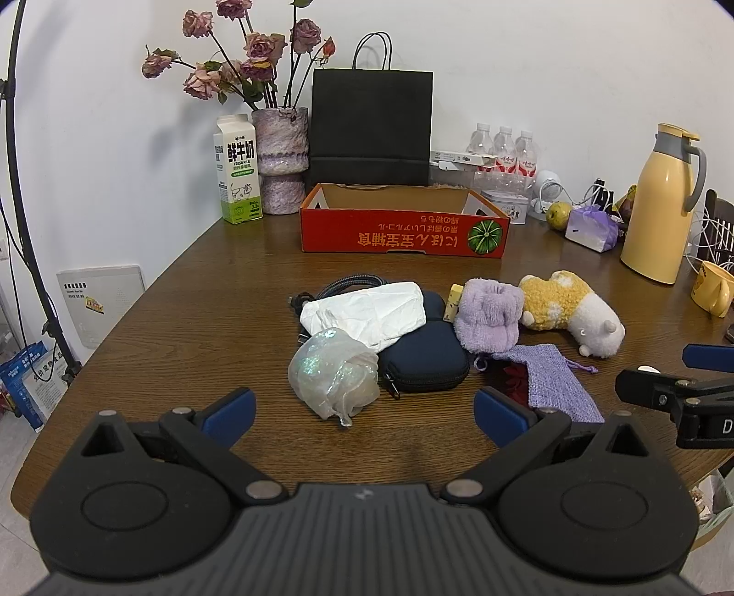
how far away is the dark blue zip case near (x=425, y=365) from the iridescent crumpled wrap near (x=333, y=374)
3.3 inches.
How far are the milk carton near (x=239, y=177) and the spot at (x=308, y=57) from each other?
13.6 inches.
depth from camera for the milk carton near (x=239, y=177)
25.2 inches.
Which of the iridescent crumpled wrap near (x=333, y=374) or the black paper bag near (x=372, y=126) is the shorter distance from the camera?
The iridescent crumpled wrap.
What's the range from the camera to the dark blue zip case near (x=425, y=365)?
10.5 inches.
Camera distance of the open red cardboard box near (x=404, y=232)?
20.1 inches.
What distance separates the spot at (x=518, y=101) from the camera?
27.7 inches.
